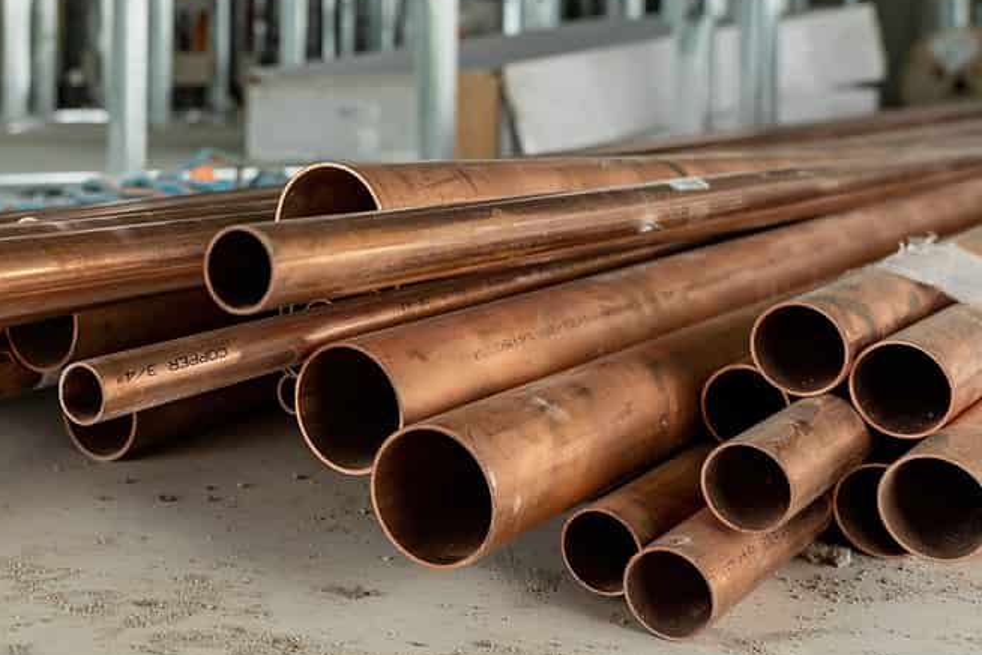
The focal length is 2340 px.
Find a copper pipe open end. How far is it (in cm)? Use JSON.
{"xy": [431, 496], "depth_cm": 87.0}
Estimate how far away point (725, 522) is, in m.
0.820
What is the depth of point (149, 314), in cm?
99.8
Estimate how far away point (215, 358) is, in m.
0.872
